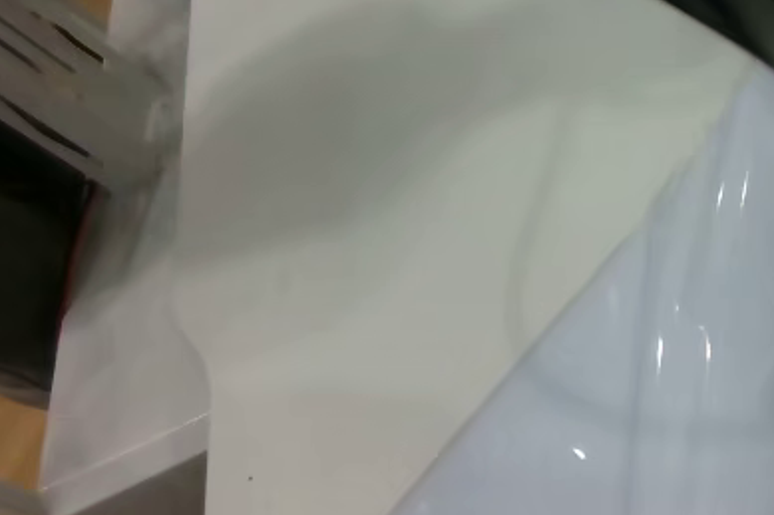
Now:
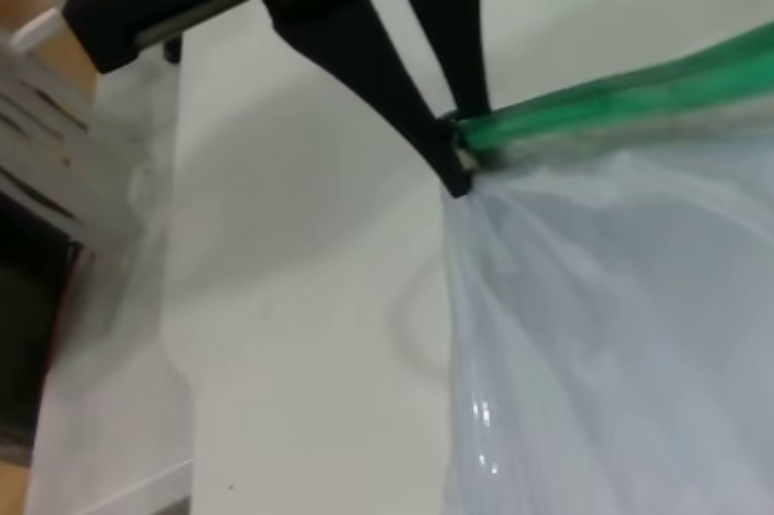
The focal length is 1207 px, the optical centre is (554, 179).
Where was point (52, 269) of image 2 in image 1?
[66, 207]
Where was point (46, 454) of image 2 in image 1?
[64, 400]
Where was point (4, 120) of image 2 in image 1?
[13, 51]
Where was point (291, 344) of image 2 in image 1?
[312, 322]
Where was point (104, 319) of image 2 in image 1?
[121, 261]
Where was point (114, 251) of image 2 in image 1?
[131, 190]
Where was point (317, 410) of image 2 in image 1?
[341, 399]
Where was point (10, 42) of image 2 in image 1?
out of view
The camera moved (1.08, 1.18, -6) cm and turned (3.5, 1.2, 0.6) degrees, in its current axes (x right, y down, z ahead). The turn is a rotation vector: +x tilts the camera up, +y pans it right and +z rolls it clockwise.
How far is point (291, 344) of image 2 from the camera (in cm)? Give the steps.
In image 1: (312, 322)
Lens distortion: small
Corrected for the turn = (312, 322) rotated by (-3.5, -1.2, -0.6) degrees = (285, 401)
Shift in y = 401 - 344 = 57 px
Pixels from centre = 401 - 179 = 222 px
Depth = (focal length × move down - pixels from centre × move ahead) / shift = (1207 × 1.18 - 222 × (-6)) / 57 = (1424.26 - (-1332)) / 57 = 2756.26 / 57 = 48.4 cm
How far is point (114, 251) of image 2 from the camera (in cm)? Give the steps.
In image 1: (131, 190)
Lens distortion: small
Corrected for the turn = (131, 190) rotated by (-3.5, -1.2, -0.6) degrees = (102, 269)
Shift in y = 269 - 251 = 18 px
Pixels from centre = 269 - 179 = 90 px
Depth = (focal length × move down - pixels from centre × move ahead) / shift = (1207 × 1.18 - 90 × (-6)) / 18 = (1424.26 - (-540)) / 18 = 1964.26 / 18 = 109.1 cm
